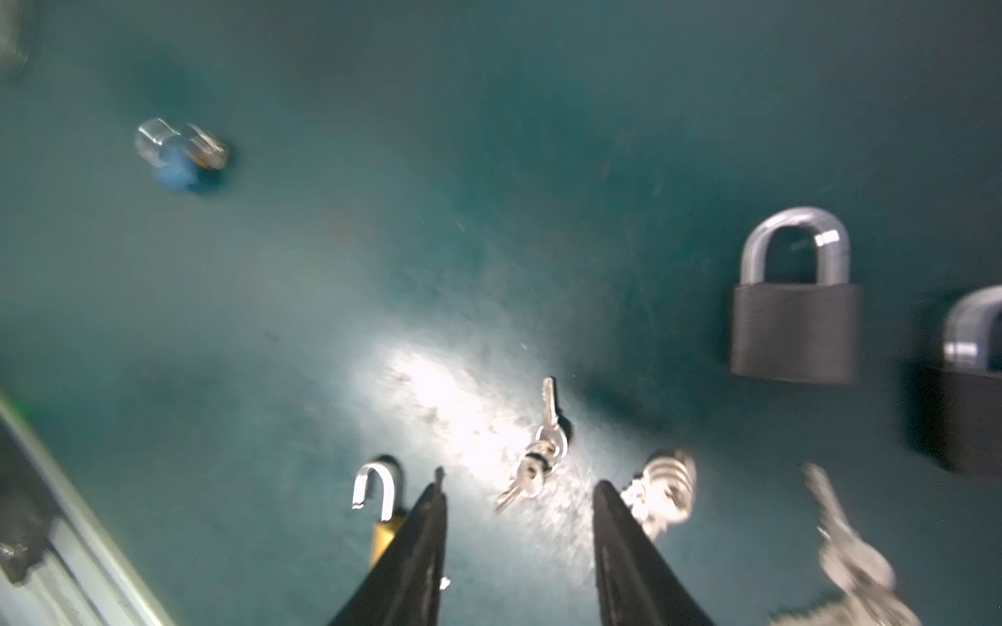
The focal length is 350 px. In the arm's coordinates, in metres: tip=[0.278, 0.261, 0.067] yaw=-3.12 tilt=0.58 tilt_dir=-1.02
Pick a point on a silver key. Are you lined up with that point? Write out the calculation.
Silver key: pixel (551, 433)
Where the gripper would land: (556, 437)
Offset right in the image ≈ -0.002 m
Offset up in the image ≈ 0.001 m
Image right, in the arm's axes = (cos(yaw), sin(yaw)) = (cos(-3.12), sin(-3.12)) = (-1.000, -0.022)
Image up, in the arm's axes = (-sin(yaw), cos(yaw)) = (0.022, -1.000)
Move = offset right · image right + offset up · image up = -0.002 · (-1.000, -0.022) + 0.001 · (0.022, -1.000) = (0.002, -0.001) m
Target = tip + move = (0.278, 0.261) + (0.002, -0.001) = (0.280, 0.260) m
Distance to move = √(0.002² + (-0.001)²) = 0.002 m
Lined up (within 0.02 m)? 0.002 < 0.02, so yes
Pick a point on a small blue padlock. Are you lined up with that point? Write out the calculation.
Small blue padlock: pixel (186, 157)
Where the gripper would land: (556, 437)
Offset right in the image ≈ -0.203 m
Offset up in the image ≈ 0.127 m
Image right, in the arm's axes = (cos(yaw), sin(yaw)) = (cos(-3.12), sin(-3.12)) = (-1.000, -0.022)
Image up, in the arm's axes = (-sin(yaw), cos(yaw)) = (0.022, -1.000)
Move = offset right · image right + offset up · image up = -0.203 · (-1.000, -0.022) + 0.127 · (0.022, -1.000) = (0.206, -0.123) m
Target = tip + move = (0.278, 0.261) + (0.206, -0.123) = (0.484, 0.138) m
Distance to move = √(0.206² + (-0.123)²) = 0.240 m
Lined up (within 0.02 m)? 0.240 ≥ 0.02, so no
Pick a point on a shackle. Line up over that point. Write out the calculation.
Shackle: pixel (809, 218)
Where the gripper would land: (556, 437)
Offset right in the image ≈ 0.085 m
Offset up in the image ≈ 0.076 m
Image right, in the arm's axes = (cos(yaw), sin(yaw)) = (cos(-3.12), sin(-3.12)) = (-1.000, -0.022)
Image up, in the arm's axes = (-sin(yaw), cos(yaw)) = (0.022, -1.000)
Move = offset right · image right + offset up · image up = 0.085 · (-1.000, -0.022) + 0.076 · (0.022, -1.000) = (-0.083, -0.078) m
Target = tip + move = (0.278, 0.261) + (-0.083, -0.078) = (0.195, 0.183) m
Distance to move = √((-0.083)² + (-0.078)²) = 0.114 m
Lined up before the move (within 0.02 m)? 0.114 ≥ 0.02, so no
